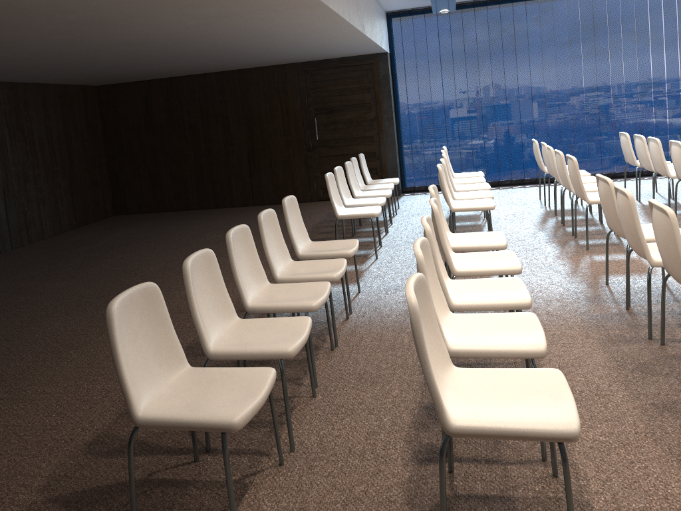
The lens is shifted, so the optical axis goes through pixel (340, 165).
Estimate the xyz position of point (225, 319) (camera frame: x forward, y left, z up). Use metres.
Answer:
(3.07, 0.60, -0.81)

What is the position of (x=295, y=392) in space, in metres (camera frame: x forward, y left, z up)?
(3.26, 0.25, -1.27)

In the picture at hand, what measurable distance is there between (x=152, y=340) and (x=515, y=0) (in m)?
8.68

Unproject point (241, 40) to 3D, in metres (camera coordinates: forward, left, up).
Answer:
(6.69, 1.13, 1.44)

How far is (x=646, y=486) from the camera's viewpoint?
223cm

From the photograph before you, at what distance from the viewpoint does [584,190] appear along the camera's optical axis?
555 cm

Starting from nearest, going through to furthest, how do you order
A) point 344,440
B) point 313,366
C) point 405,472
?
point 405,472 → point 344,440 → point 313,366

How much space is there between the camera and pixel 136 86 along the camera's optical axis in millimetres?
10705

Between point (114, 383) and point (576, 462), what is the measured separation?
8.76ft

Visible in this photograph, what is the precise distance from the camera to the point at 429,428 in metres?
2.77

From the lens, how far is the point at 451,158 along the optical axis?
10.0 meters

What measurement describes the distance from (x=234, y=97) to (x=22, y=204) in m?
3.77

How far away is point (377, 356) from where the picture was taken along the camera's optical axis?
3.64 m

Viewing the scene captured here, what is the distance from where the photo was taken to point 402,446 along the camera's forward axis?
2.65m

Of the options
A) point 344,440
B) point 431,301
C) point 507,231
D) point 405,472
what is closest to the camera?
point 431,301

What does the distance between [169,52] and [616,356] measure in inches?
229

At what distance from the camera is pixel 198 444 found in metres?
2.83

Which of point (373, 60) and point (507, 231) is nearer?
point (507, 231)

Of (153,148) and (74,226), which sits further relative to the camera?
(153,148)

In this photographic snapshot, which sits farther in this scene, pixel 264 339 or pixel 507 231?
pixel 507 231

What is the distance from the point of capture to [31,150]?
9047 millimetres

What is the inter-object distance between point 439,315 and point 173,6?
10.2ft

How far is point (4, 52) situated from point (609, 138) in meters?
8.62
